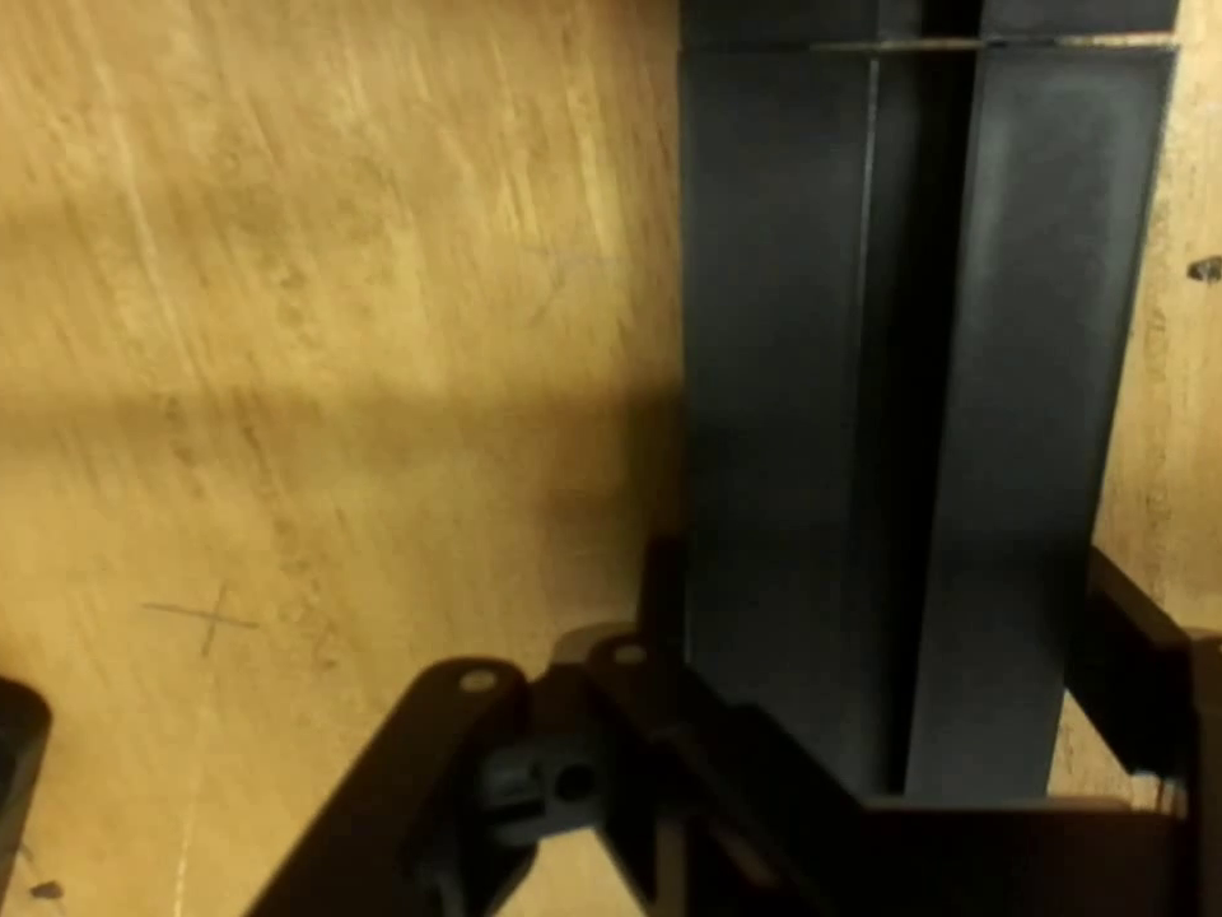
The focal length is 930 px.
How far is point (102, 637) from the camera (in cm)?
16.3
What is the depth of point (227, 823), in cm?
18.2
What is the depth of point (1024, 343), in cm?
13.0
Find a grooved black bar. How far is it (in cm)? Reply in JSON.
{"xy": [1068, 99], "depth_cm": 11.8}
